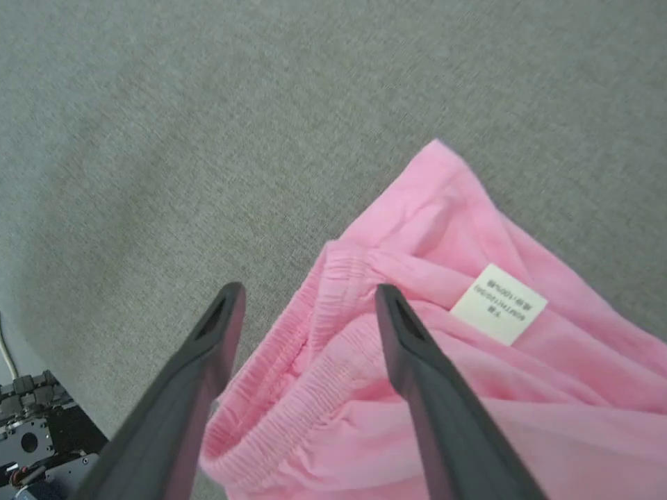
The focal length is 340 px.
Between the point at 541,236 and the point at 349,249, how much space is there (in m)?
0.097

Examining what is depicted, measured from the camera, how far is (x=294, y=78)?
0.635ft

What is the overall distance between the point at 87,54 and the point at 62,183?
3.48 inches

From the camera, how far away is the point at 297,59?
0.196 metres

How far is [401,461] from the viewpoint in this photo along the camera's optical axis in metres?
0.132

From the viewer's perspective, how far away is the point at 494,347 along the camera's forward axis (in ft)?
0.464

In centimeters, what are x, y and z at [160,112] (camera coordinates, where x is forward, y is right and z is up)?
(19.8, -10.4, 8.3)

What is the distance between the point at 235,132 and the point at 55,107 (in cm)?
13.4

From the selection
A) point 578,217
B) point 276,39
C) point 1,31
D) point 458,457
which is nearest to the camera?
point 458,457

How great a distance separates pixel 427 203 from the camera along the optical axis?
158 millimetres

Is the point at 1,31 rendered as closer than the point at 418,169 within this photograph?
No

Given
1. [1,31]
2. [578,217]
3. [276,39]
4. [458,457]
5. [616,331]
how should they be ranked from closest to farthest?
[458,457]
[616,331]
[578,217]
[276,39]
[1,31]

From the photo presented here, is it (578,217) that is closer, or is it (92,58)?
(578,217)

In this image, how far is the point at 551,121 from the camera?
184mm

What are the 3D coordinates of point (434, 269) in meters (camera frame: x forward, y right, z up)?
(0.149, 0.043, -0.008)

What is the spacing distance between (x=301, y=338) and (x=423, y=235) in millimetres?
73

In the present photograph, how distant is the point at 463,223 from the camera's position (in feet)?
0.523

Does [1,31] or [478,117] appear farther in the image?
[1,31]

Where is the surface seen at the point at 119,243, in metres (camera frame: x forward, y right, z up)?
(0.198, -0.130, 0.004)

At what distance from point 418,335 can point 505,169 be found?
12.9cm

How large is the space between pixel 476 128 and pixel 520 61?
0.163 ft

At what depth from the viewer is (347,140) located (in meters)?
0.186

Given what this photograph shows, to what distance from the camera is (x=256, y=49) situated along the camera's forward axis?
0.651ft
